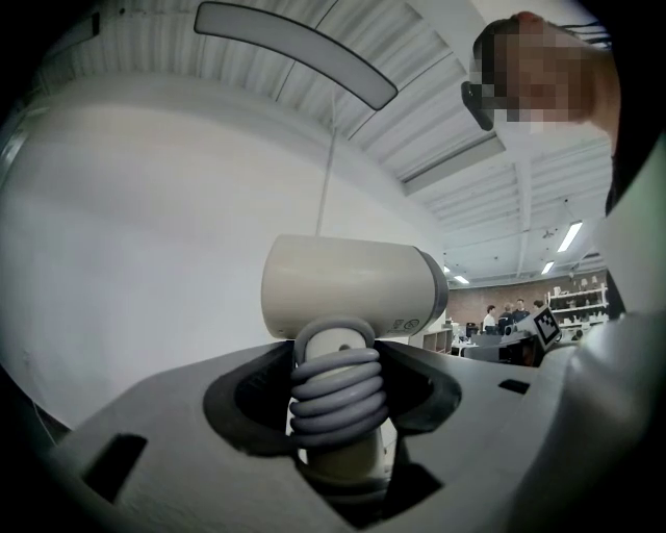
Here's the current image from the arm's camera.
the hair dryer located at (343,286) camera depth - 3.8 inches
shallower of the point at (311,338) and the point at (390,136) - the point at (311,338)
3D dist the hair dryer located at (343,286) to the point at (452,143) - 75.0 inches
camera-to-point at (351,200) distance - 45.1 inches
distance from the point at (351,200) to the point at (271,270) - 46.2 inches
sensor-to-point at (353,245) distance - 4.3 inches
